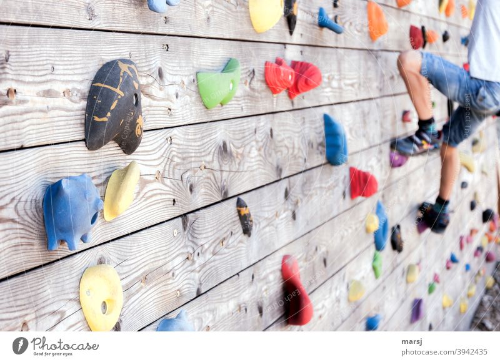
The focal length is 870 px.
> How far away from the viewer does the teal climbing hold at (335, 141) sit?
99.2 inches.
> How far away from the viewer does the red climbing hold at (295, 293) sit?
94.1 inches.
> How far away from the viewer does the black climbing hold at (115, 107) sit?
66.0 inches.
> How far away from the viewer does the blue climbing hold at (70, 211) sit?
63.0 inches.
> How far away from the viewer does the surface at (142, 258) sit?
72.3 inches.
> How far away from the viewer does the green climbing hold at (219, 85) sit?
77.8 inches.
